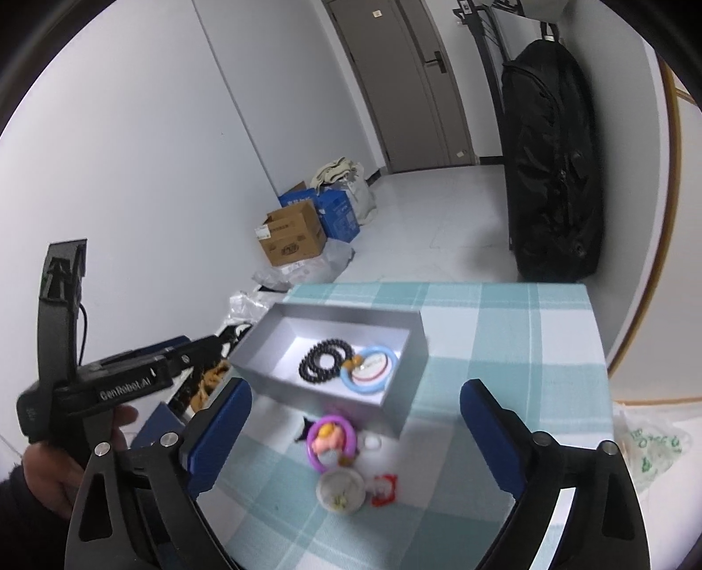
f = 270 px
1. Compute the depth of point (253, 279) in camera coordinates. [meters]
1.264
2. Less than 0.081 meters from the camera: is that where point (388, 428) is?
Nope
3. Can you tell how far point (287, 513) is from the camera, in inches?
6.5
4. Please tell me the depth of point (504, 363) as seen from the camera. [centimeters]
22.1
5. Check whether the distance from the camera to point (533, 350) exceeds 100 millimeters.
Yep
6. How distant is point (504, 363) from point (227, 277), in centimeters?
116.0
